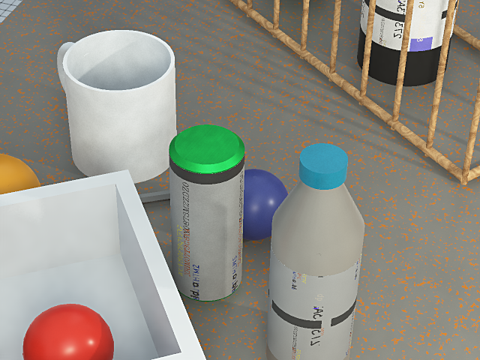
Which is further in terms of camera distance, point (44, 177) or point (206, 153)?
point (44, 177)

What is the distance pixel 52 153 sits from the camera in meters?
0.986

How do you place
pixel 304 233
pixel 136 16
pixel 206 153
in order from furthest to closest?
1. pixel 136 16
2. pixel 206 153
3. pixel 304 233

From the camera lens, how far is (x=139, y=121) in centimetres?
91.7

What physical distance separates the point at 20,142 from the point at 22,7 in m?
0.226

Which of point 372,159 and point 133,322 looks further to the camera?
point 372,159

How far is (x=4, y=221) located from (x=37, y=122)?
8.19 inches

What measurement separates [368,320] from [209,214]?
0.495 ft

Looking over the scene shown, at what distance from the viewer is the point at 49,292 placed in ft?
2.799

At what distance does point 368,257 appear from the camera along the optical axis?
892 millimetres

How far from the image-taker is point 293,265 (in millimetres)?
723

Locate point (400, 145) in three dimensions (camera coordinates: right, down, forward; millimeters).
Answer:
(143, -31, 1003)

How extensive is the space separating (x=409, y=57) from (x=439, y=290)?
0.893 ft

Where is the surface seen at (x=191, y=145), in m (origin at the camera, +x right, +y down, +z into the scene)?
(-0.034, -0.024, 0.782)

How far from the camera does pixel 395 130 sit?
1.019 metres

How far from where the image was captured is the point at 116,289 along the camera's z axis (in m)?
0.857

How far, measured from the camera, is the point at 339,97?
3.469 feet
